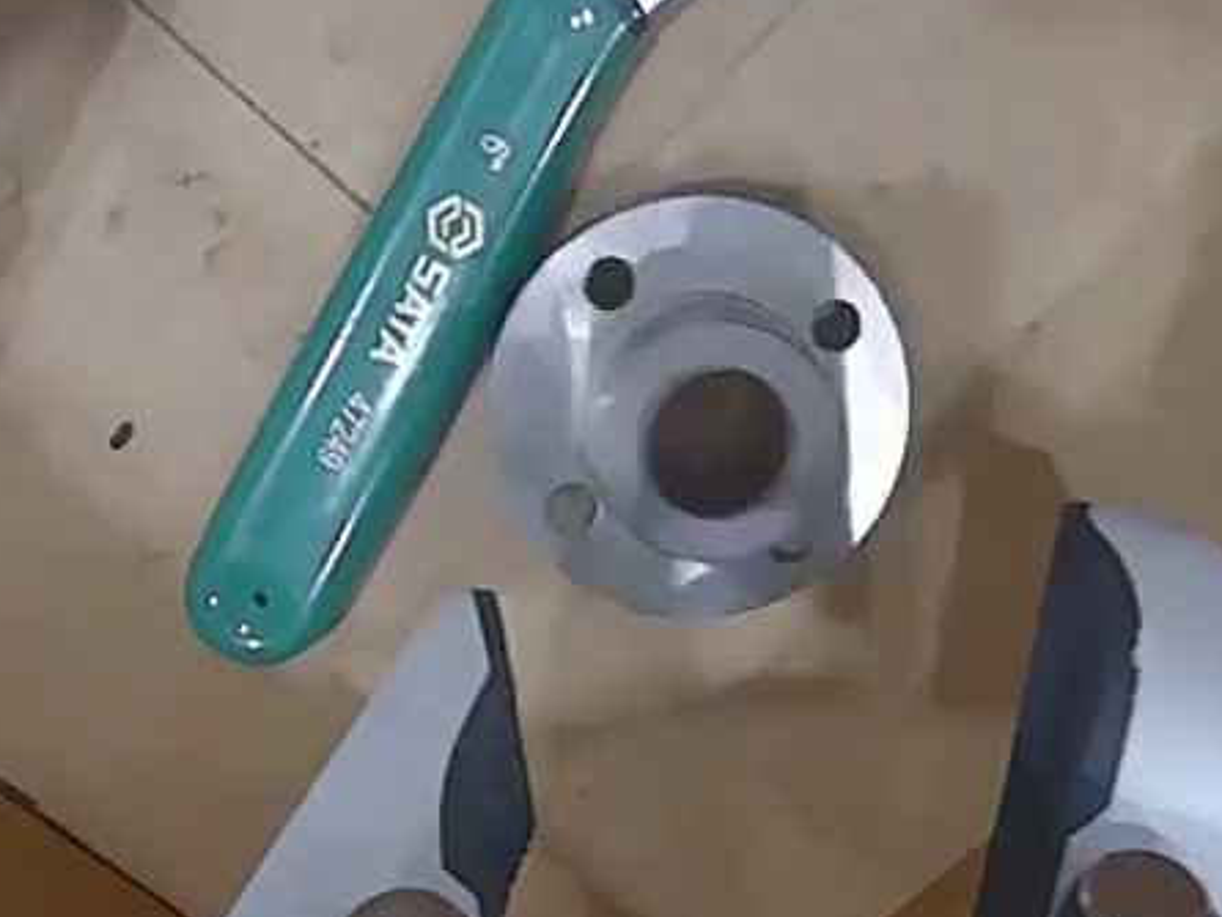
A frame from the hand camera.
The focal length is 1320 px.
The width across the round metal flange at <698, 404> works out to 5.6 cm.
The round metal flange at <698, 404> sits 16.6 cm from the camera.
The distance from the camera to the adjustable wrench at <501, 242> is 16.0 cm.
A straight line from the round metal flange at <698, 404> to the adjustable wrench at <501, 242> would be 3.1 cm long.
